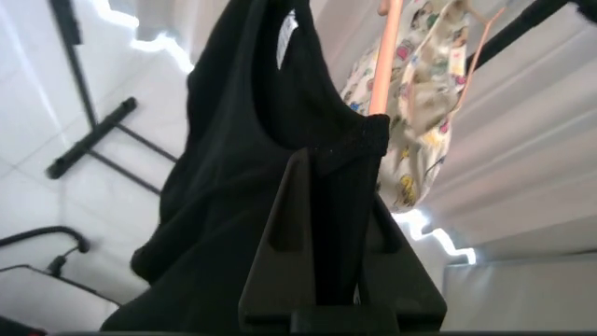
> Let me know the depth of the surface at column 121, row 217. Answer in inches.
41.3 inches, roughly.
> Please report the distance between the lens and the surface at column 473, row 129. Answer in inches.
Around 42.8 inches.
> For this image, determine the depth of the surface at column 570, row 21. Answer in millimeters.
Estimated at 754 millimeters.
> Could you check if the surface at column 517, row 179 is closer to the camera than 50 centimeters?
No.
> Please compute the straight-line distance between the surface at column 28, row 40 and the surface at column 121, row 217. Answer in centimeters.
My estimate is 78.4 centimeters.
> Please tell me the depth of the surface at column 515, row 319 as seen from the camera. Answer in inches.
47.3 inches from the camera.
